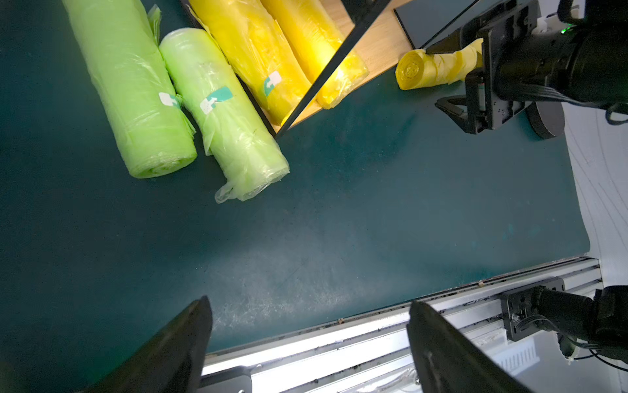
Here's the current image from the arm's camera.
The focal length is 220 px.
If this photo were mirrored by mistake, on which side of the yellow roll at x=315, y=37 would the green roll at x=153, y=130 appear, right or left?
Right

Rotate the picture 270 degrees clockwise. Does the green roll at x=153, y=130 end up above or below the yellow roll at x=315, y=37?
Below

